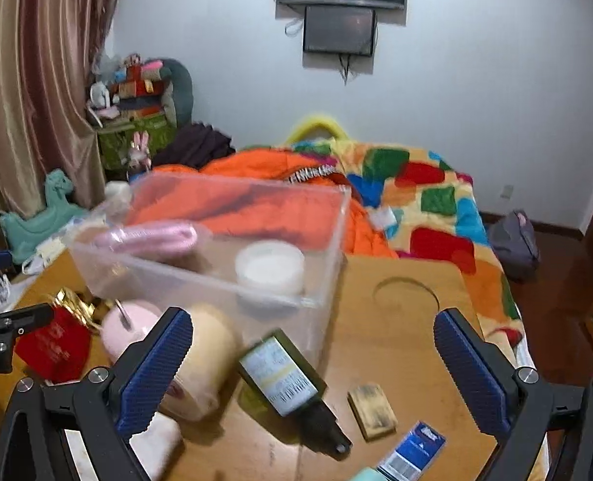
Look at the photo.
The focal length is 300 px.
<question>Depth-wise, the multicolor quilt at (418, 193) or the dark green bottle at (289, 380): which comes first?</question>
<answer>dark green bottle</answer>
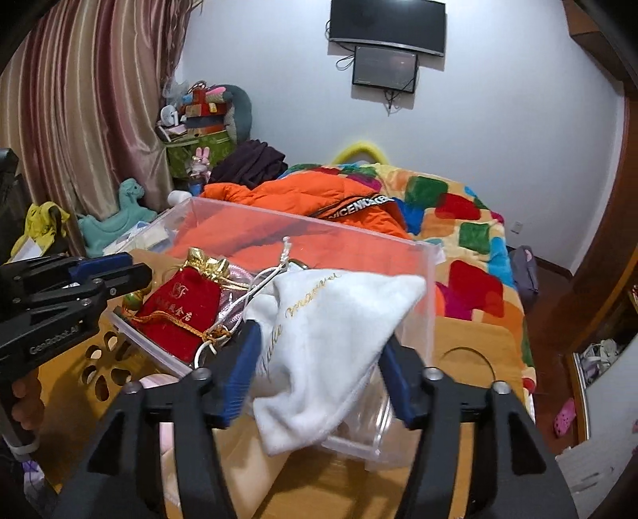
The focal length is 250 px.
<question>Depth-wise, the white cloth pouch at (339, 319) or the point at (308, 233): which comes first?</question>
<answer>white cloth pouch at (339, 319)</answer>
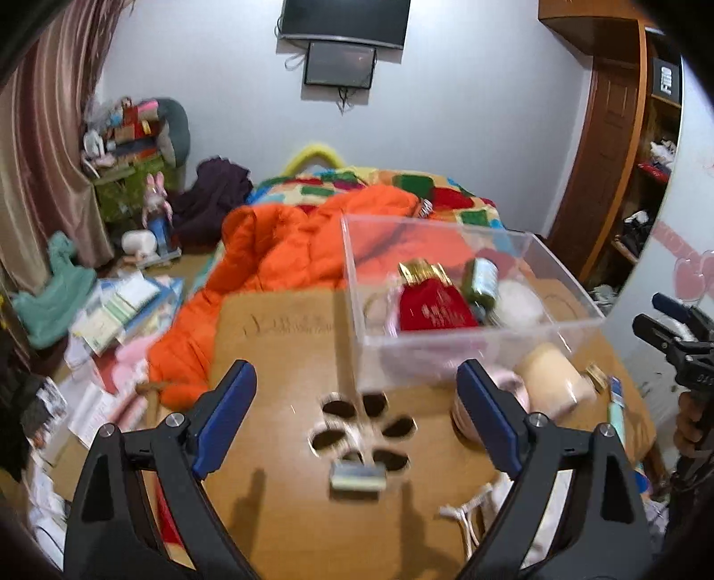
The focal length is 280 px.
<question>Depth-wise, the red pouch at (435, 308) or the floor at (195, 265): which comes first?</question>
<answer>red pouch</answer>
